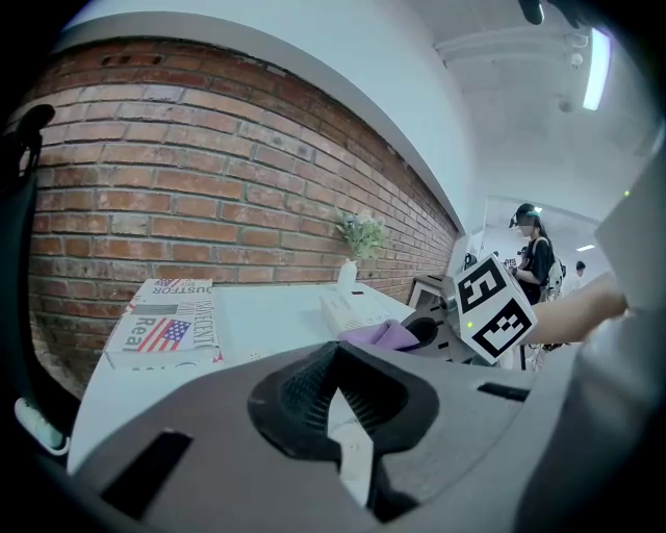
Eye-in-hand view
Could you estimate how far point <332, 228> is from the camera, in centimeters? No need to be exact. Estimated at 60 cm.
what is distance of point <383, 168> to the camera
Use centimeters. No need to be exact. Point <383, 168> sits about 68 cm away.
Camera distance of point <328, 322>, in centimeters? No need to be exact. The camera is 32 cm from point <328, 322>.
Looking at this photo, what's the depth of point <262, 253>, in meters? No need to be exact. I'd say 0.46 m.
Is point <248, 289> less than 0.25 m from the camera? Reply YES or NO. NO.
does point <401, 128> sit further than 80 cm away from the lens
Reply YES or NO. NO.
